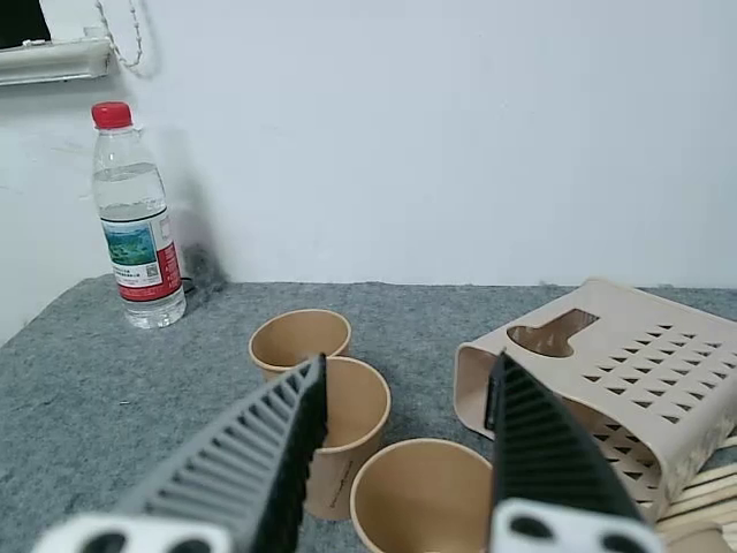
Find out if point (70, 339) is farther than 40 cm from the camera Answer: Yes.
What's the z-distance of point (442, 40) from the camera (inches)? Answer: Approximately 19.3 in.
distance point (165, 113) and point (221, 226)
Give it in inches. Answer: Straight line: 5.4 in.
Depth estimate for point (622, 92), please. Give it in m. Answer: The camera is 0.499 m from point (622, 92).
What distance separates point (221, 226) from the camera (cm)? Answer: I'd say 62.1 cm.
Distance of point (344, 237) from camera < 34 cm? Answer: No.
